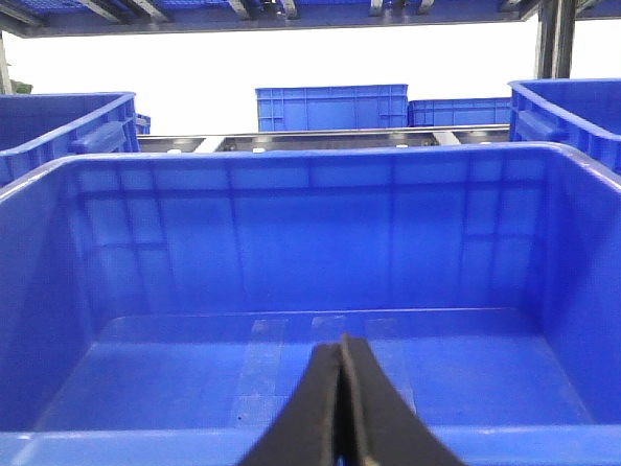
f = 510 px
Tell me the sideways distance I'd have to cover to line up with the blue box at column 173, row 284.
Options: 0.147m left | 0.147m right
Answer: 0.147m left
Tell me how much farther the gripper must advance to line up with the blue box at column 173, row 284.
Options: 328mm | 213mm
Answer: 328mm
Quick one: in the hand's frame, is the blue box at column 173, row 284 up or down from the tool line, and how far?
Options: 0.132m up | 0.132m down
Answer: 0.132m down
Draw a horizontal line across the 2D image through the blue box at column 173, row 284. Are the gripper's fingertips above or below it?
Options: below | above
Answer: below
